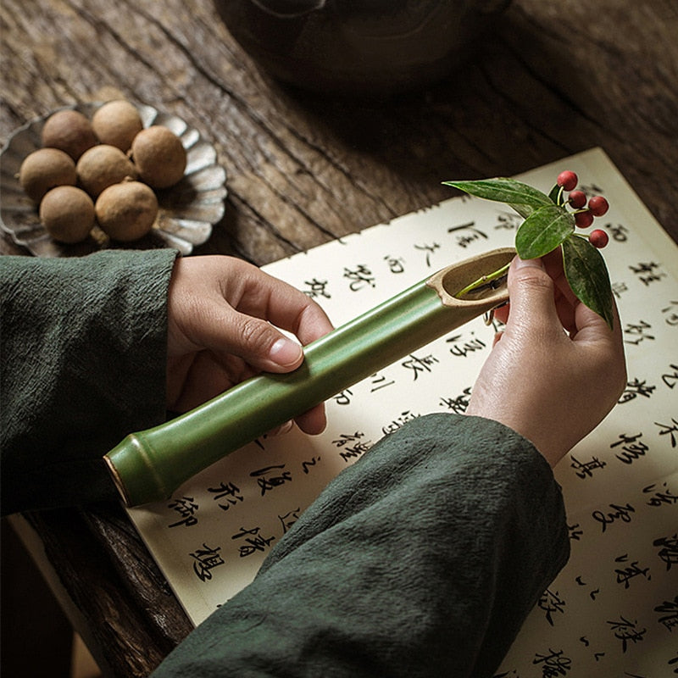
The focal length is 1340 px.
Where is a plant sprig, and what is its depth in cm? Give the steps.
Location: (554, 234)
Edge pixels: (478, 180), (612, 303)
Size in pixels = sqrt((612 - 478)**2 + (303 - 180)**2) = 182 px
Actual size ~ 7.2 cm
Depth = focal length * actual size / size in pixels = 1340 * 7.2 / 182 = 53.0 cm
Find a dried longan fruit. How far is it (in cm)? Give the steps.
Location: (158, 156)
Edge pixels: (147, 127), (169, 186)
Size in pixels = sqrt((169 - 147)**2 + (186 - 127)**2) = 63 px
Actual size ~ 3.0 cm
Depth = focal length * actual size / size in pixels = 1340 * 3.0 / 63 = 63.8 cm
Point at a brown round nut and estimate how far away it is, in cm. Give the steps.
Location: (126, 210)
Edge pixels: (98, 223), (155, 197)
Size in pixels = sqrt((155 - 98)**2 + (223 - 197)**2) = 63 px
Actual size ~ 2.9 cm
Depth = focal length * actual size / size in pixels = 1340 * 2.9 / 63 = 61.7 cm
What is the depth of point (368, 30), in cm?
62.2
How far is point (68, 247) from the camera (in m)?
0.63
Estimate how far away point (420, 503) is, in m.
0.49
